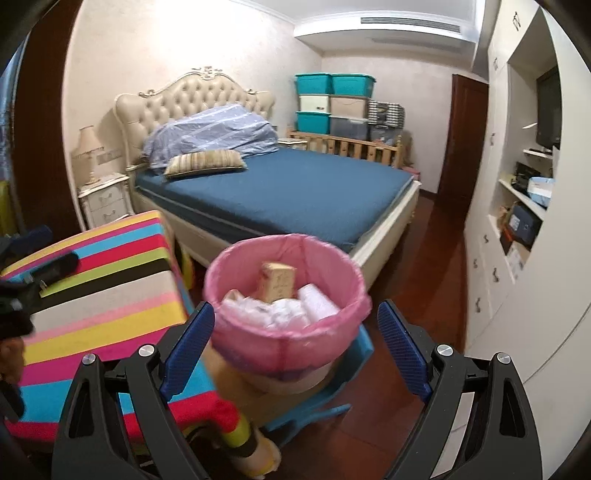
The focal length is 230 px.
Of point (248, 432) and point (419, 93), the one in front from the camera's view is point (248, 432).
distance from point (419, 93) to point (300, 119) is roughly 1.95 m
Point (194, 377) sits 0.19 m from the camera.
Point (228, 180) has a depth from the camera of 1.21 m.
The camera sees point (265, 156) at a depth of 1.91 m.
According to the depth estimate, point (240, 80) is 2.19 m from the camera.
